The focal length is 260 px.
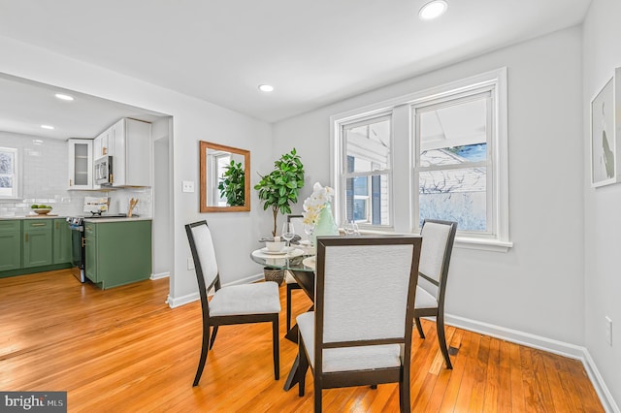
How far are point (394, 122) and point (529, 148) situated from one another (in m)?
1.21

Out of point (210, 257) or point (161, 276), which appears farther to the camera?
point (161, 276)

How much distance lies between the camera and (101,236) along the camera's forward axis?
3484 millimetres

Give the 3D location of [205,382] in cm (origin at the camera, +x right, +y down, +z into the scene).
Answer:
(-67, 112, 168)

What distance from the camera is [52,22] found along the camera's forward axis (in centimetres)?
182

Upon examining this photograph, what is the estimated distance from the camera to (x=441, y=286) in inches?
70.9

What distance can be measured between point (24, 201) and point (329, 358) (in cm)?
616

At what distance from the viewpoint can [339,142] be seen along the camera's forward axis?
3436 millimetres

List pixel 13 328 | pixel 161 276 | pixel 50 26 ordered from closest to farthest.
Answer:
1. pixel 50 26
2. pixel 13 328
3. pixel 161 276

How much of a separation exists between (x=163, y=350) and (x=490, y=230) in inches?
115

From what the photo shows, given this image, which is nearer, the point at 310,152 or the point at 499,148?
the point at 499,148

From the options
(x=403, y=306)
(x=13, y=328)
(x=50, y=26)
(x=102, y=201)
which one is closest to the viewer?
(x=403, y=306)

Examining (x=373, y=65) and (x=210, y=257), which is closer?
(x=210, y=257)

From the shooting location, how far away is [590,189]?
176cm

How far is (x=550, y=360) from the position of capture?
1.88 metres

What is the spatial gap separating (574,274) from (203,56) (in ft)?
11.1

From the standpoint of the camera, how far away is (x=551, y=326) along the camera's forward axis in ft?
6.50

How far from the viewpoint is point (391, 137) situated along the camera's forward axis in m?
2.99

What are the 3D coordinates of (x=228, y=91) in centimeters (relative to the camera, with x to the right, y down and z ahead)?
(-94, -131, 302)

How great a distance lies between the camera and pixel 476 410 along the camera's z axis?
4.71 ft

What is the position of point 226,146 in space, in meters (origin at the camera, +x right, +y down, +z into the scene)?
(-1.13, -0.80, 3.54)

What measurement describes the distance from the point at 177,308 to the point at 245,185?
176 cm

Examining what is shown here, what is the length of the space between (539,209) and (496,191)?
0.33m
